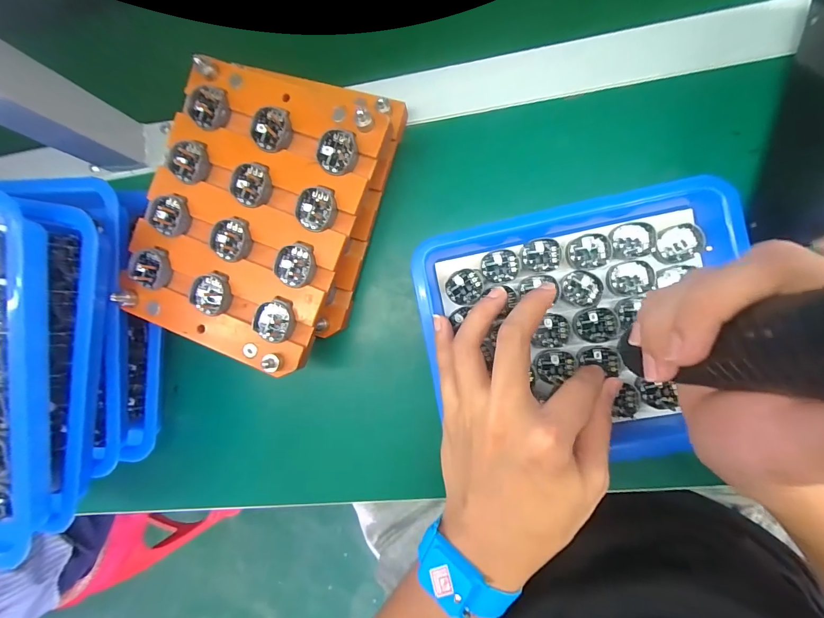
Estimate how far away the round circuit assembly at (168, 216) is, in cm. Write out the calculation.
Opposite edges: (144, 218), (192, 218)
True span ≈ 3.3 cm
Apparent span = 192 − 144 = 48 px
Focal length ≈ 360 px
Distance = focal length × true span / apparent span = 360 × 3.3 / 48 = 24.8 cm
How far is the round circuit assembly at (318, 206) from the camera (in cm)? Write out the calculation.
Opposite edges: (316, 186), (316, 231)
True span ≈ 3.0 cm
Apparent span = 231 − 186 = 45 px
Distance = focal length × true span / apparent span = 360 × 3.0 / 45 = 24.0 cm
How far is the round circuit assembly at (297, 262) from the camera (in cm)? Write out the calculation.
Opposite edges: (296, 242), (296, 288)
True span ≈ 3.0 cm
Apparent span = 288 − 242 = 46 px
Distance = focal length × true span / apparent span = 360 × 3.0 / 46 = 23.5 cm
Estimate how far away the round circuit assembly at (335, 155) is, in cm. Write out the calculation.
Opposite edges: (337, 129), (337, 175)
True span ≈ 3.0 cm
Apparent span = 175 − 129 = 46 px
Distance = focal length × true span / apparent span = 360 × 3.0 / 46 = 23.5 cm
